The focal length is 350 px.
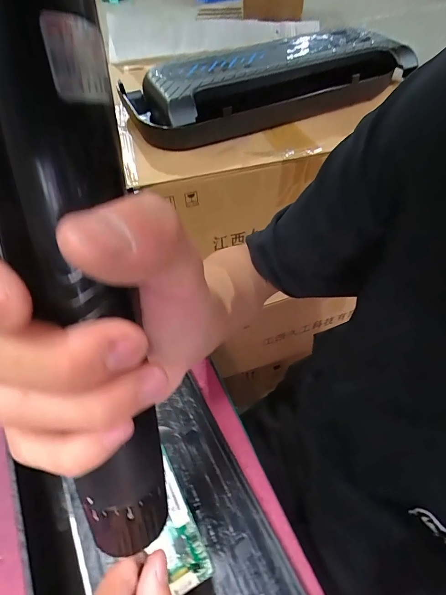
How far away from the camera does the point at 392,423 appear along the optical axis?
31.3 centimetres

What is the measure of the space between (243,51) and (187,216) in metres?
0.32

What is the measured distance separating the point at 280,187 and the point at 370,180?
303 millimetres

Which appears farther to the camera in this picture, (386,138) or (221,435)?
(221,435)

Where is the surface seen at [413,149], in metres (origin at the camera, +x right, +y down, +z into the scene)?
(0.136, -0.106, 0.249)

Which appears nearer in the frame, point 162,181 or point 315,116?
point 162,181

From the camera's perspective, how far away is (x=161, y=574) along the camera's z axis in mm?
166

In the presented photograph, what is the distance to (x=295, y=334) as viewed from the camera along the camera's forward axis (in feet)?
2.72

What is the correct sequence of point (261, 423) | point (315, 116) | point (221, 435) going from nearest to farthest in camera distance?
1. point (221, 435)
2. point (261, 423)
3. point (315, 116)

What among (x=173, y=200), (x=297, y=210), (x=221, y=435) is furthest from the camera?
(x=173, y=200)

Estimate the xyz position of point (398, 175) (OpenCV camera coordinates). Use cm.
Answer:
(13.1, -9.1, 25.9)

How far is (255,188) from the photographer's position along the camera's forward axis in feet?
1.80

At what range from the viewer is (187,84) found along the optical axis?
0.53 m

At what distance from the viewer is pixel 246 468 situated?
26.9cm

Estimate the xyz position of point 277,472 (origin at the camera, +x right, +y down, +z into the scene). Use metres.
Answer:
(0.067, 0.213, 0.423)

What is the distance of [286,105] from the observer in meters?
0.56

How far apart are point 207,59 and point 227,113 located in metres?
0.16

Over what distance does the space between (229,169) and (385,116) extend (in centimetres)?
28.7

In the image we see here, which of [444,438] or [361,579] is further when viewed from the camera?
[361,579]

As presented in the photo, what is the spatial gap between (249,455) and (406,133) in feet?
0.87

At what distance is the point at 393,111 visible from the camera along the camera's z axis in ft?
0.80

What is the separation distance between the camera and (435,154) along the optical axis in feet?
0.82

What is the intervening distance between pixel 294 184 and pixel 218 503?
0.46m
